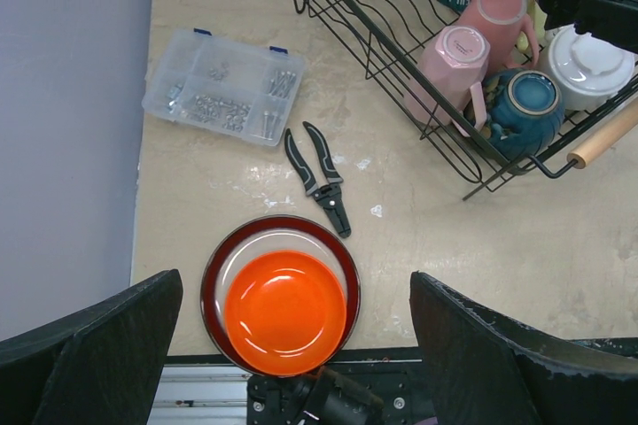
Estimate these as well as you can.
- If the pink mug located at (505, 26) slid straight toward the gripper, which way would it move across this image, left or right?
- Left
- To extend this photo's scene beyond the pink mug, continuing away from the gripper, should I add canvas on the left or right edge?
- Right
